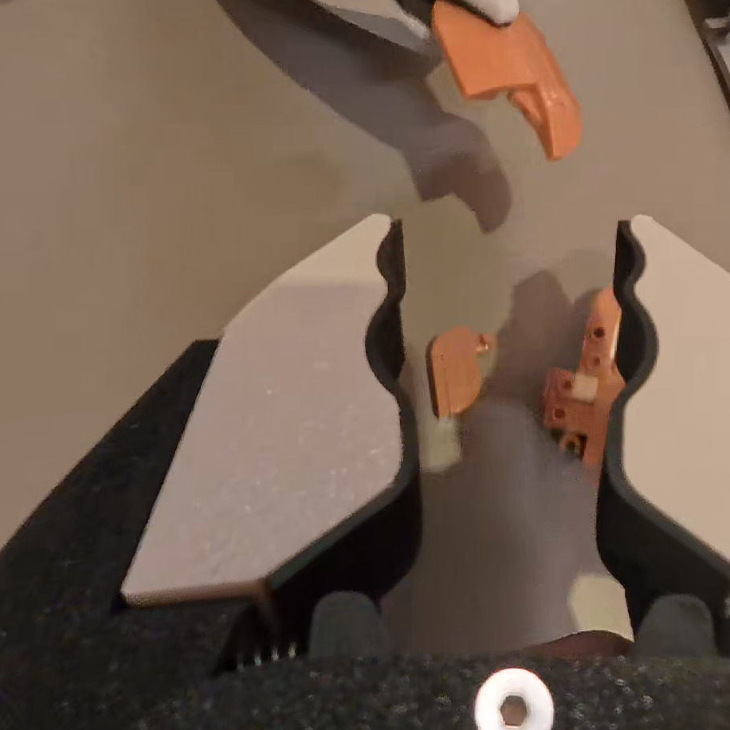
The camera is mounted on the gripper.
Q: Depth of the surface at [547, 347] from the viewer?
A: approximately 196 millimetres
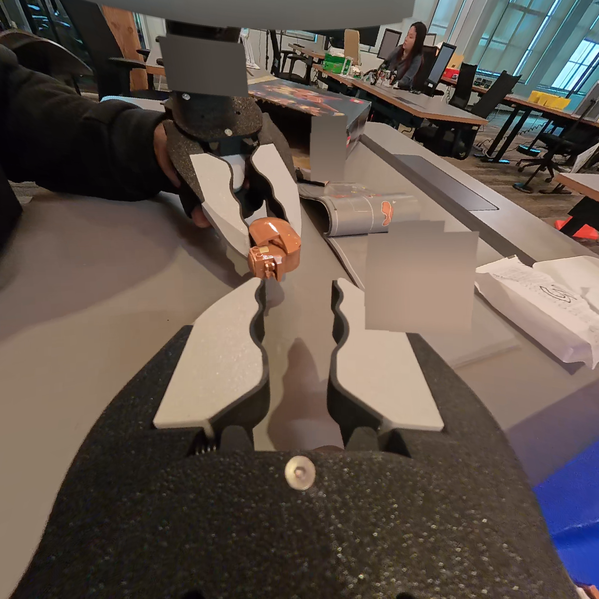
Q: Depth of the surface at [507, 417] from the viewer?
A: approximately 190 millimetres
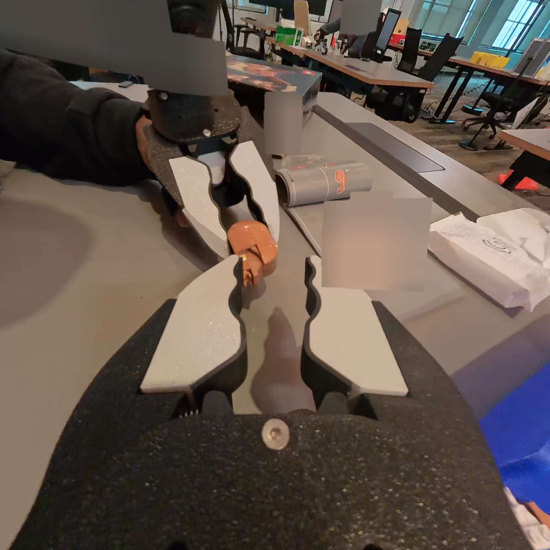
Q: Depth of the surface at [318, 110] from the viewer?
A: approximately 619 millimetres
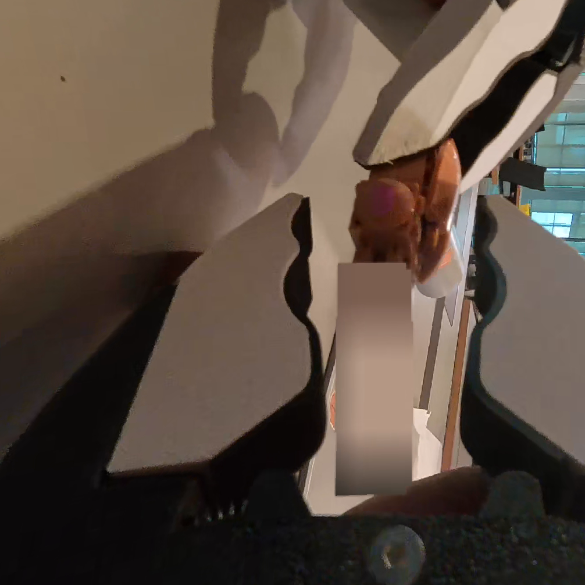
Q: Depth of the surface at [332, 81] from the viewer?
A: approximately 217 millimetres
